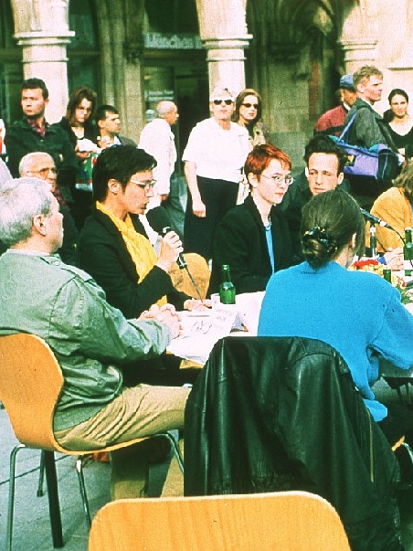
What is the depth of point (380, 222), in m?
6.34
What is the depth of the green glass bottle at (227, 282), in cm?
509.4
